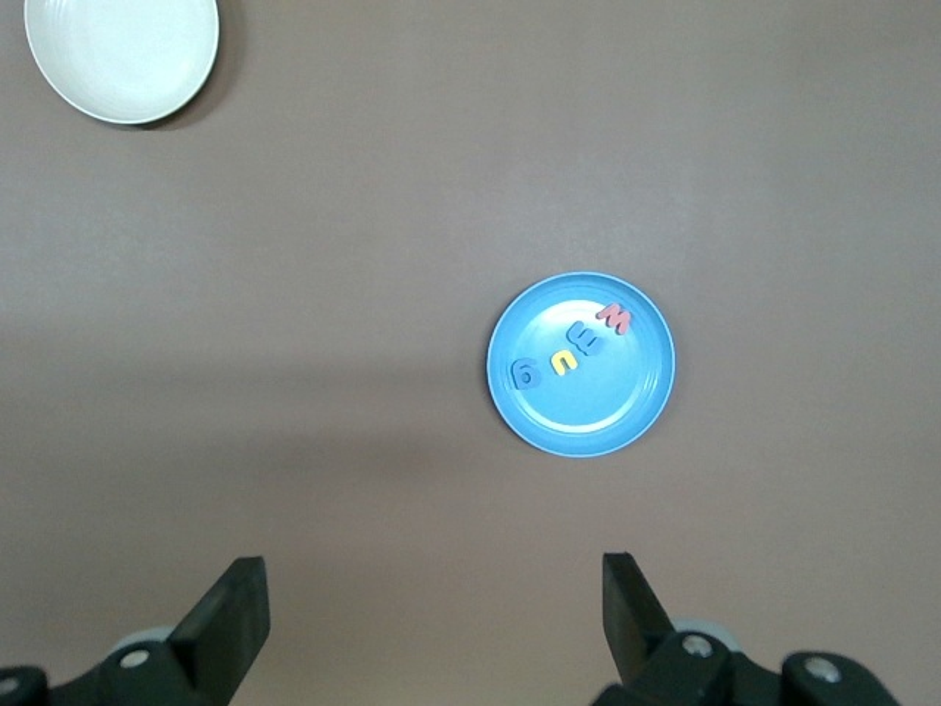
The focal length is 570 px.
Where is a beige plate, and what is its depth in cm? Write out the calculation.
Pixel: (122, 52)
Opposite edges: (36, 63), (213, 63)
Size in the image = 213 - 36 = 177 px
True size ≈ 17.9 cm
Depth = focal length × true size / size in the image = 570 × 17.9 / 177 = 57.6 cm
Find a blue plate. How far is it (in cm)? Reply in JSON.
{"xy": [588, 403], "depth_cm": 61.5}
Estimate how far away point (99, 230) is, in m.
0.618
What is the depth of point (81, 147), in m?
0.609
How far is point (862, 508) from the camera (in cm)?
62.6
